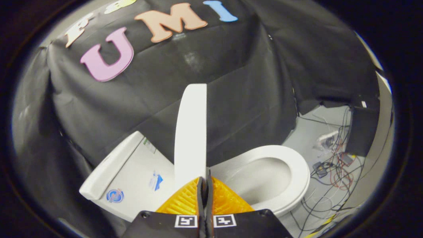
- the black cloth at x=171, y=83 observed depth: 59.6 cm.
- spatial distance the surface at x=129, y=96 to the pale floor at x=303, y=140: 117.0 cm.
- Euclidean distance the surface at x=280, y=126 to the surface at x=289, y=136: 16.3 cm.
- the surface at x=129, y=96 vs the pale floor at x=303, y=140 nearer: The surface at x=129, y=96.
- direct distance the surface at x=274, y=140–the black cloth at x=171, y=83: 80.6 cm.
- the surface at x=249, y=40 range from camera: 68.6 cm.
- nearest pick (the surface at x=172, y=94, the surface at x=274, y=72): The surface at x=172, y=94.
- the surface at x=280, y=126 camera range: 88.3 cm.
